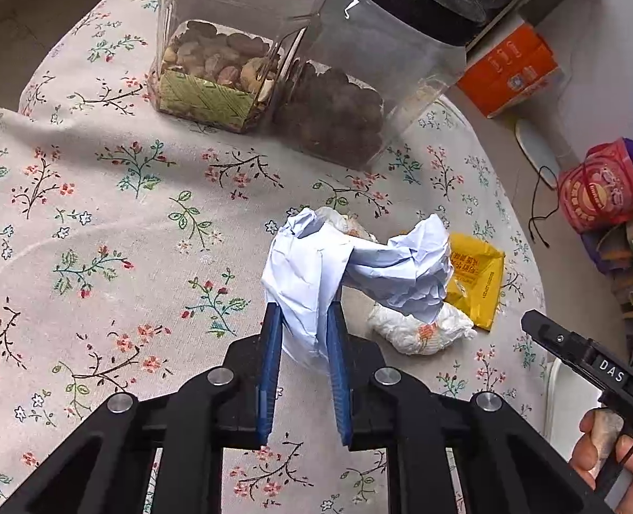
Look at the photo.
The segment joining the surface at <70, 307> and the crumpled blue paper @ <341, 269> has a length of 0.165 meters.
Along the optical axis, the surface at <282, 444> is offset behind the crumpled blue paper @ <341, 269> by 0.069 meters.
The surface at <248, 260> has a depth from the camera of 0.213 meters.
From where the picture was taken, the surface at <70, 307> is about 0.158 meters away.
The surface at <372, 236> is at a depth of 0.235 meters.
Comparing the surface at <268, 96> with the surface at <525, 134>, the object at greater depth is the surface at <525, 134>.
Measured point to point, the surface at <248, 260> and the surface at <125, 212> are 0.089 meters apart.
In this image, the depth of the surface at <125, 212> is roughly 0.186 meters.
